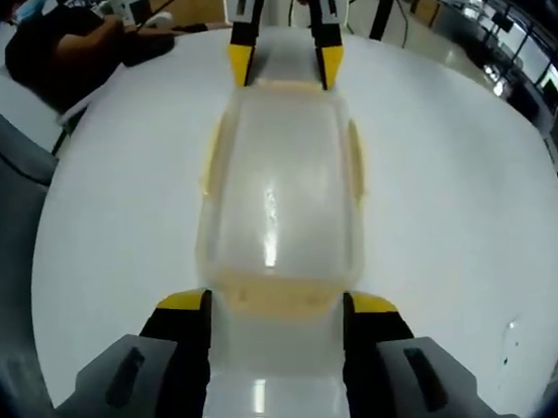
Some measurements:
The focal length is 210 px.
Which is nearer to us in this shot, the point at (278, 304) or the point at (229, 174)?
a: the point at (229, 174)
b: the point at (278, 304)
b
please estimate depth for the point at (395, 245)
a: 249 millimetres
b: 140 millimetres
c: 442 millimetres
b
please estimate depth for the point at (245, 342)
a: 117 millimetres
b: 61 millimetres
a
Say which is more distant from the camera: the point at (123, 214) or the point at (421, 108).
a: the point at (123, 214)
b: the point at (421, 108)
b
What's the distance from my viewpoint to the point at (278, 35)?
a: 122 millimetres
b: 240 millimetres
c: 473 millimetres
b
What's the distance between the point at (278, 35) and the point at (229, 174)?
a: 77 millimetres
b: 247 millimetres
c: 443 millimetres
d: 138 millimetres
b
